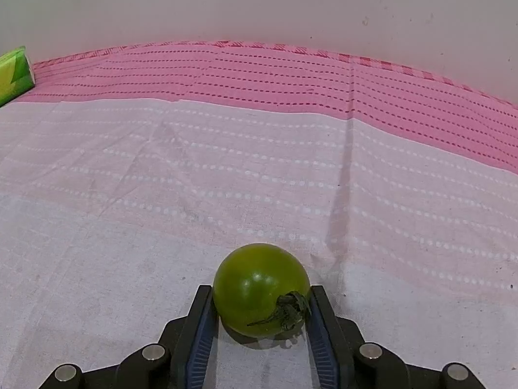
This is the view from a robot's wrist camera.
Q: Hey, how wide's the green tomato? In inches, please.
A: 1.4
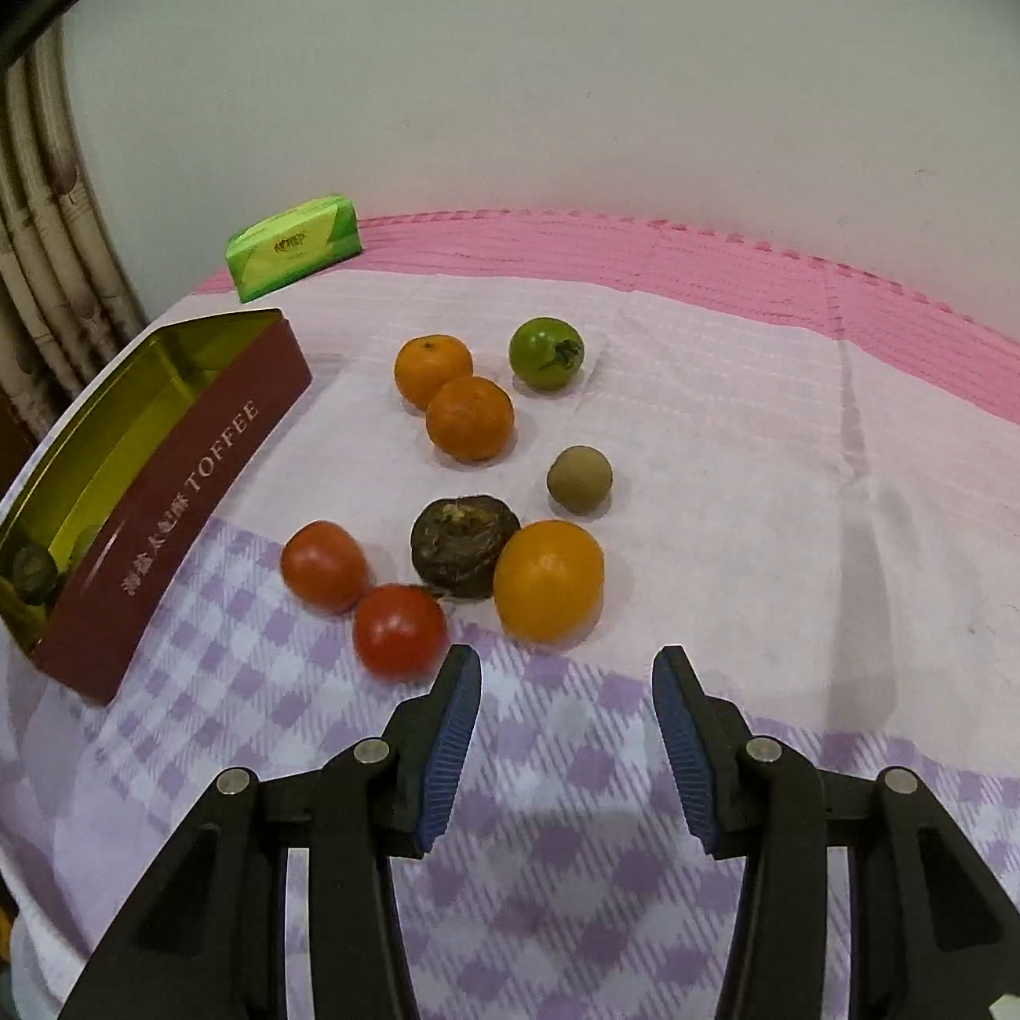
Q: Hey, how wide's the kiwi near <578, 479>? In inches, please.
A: 1.0
